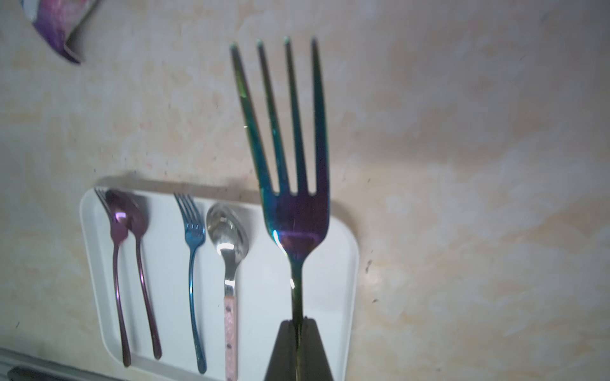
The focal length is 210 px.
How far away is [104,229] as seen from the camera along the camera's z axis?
25.0cm

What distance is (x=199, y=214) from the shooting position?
0.212 meters

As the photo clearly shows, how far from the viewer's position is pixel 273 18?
0.169 metres

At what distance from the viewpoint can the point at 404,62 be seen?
0.515ft

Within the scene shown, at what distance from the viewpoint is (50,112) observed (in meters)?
0.232

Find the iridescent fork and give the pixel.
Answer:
[294,210]

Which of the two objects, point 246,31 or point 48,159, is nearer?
point 246,31

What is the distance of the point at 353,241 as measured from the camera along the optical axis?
186 millimetres

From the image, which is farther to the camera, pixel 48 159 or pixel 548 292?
pixel 48 159

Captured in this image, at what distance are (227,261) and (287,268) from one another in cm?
5.7

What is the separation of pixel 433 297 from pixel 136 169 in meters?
0.310

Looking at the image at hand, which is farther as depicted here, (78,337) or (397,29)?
(78,337)

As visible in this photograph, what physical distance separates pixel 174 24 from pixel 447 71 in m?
0.224

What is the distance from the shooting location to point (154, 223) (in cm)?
23.2

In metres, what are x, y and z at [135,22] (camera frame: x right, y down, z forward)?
(-0.149, -0.145, 0.191)

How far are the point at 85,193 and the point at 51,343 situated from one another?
266 millimetres

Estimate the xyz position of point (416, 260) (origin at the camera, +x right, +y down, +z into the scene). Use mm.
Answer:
(99, 52, 184)

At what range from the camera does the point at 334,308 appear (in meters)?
0.208
